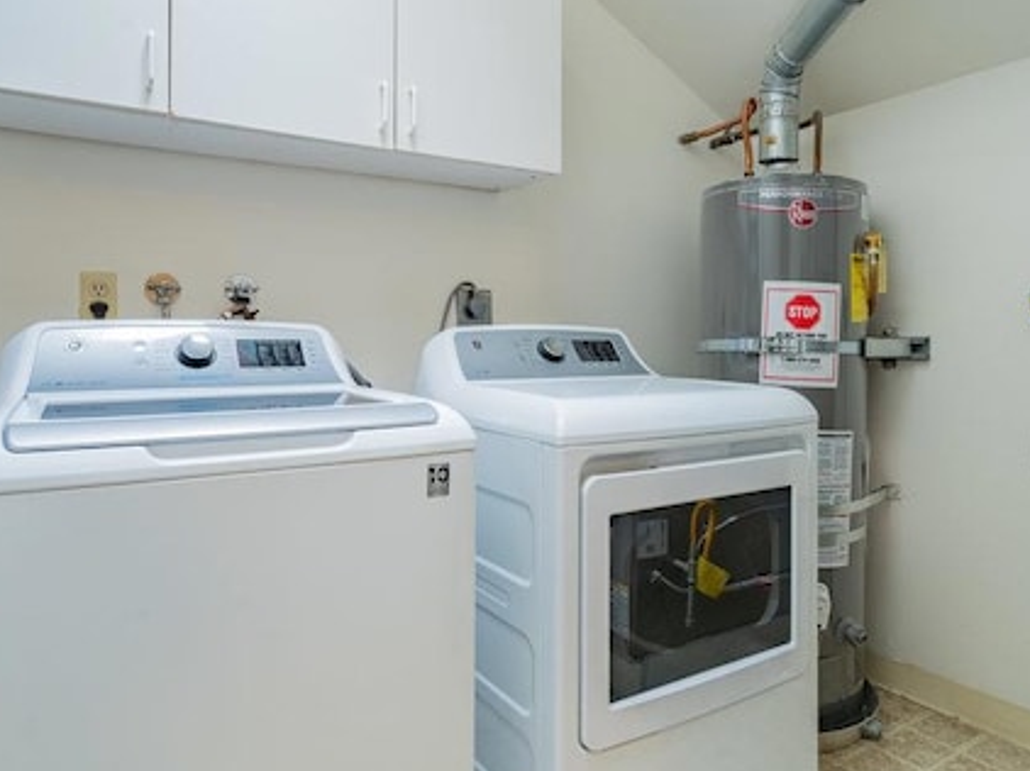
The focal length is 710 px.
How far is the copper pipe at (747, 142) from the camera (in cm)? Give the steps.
Edge pixels: (749, 97), (746, 176)
Physical size ≈ 27.8 cm
Apparent size = sqrt((749 - 746)^2 + (176 - 97)^2) = 79 px
Depth = focal length * physical size / apparent size = 710 * 27.8 / 79 = 249.8 cm
